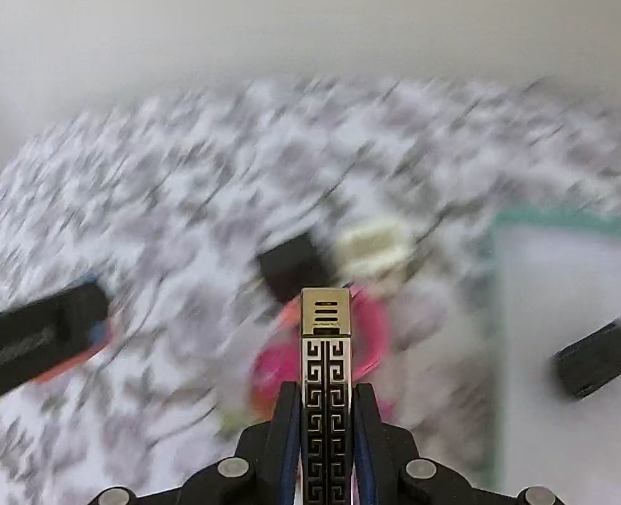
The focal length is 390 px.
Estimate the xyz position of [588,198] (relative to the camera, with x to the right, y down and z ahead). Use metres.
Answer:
(0.262, -0.058, 0.301)

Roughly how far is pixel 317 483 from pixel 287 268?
17.9 cm

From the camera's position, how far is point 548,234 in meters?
0.272

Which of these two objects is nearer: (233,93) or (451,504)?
(451,504)

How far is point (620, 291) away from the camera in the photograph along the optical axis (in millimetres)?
236

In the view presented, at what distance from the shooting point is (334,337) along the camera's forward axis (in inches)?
4.54

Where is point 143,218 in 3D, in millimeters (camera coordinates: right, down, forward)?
(-181, -40, 398)

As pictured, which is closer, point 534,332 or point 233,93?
point 534,332

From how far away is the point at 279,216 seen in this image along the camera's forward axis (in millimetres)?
354

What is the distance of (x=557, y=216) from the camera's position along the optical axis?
0.260 meters

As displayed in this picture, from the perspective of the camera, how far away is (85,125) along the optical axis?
2.124ft

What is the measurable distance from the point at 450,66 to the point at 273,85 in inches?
9.92

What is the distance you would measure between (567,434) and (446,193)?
224 millimetres

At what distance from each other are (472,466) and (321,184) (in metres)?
0.274

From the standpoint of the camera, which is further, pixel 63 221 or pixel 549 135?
pixel 63 221

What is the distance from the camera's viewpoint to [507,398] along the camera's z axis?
21.2 centimetres

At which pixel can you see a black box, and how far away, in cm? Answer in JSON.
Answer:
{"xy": [598, 358], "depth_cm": 18.8}

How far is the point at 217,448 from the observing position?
231 millimetres
